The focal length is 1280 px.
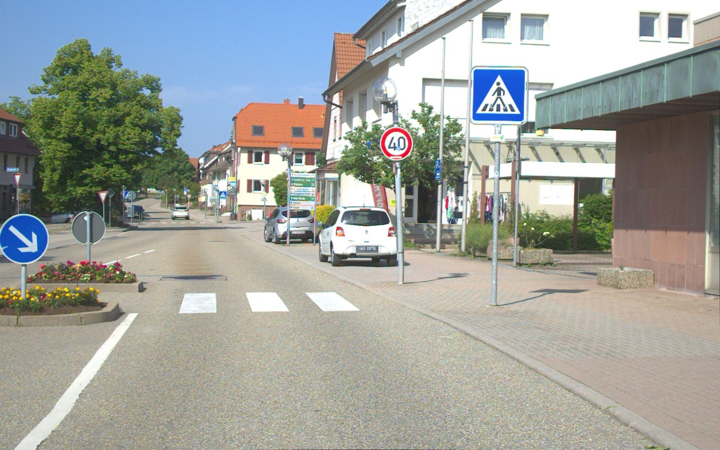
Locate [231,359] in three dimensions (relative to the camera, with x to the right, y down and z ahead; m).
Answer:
(-1.23, 1.35, 12.54)

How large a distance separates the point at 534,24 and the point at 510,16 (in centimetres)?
94

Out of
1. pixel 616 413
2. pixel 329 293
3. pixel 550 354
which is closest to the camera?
pixel 616 413

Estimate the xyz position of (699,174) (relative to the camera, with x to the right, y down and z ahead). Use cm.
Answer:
(551, -74, 2070)

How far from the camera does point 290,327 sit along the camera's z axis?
15.6 m

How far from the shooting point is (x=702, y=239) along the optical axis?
2043 centimetres

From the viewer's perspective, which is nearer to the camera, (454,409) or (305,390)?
(454,409)

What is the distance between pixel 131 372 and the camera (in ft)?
37.8

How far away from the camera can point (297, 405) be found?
9.70m

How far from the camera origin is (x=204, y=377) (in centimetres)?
1118

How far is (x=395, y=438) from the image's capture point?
8389 mm

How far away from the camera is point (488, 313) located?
17558 millimetres

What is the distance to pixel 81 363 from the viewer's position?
12.0 m

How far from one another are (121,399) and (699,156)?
13240 mm

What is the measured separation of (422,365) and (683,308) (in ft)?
23.8

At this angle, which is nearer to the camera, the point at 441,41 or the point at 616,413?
the point at 616,413

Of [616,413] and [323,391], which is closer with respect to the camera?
[616,413]

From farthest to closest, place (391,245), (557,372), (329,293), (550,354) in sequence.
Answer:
(391,245) → (329,293) → (550,354) → (557,372)

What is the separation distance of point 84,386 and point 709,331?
25.1ft

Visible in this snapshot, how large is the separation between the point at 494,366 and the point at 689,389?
2.08 metres

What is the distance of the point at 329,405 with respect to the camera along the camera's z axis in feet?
31.7

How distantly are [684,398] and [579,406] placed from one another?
855mm

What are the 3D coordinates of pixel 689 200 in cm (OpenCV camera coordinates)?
(545, -33, 2109)
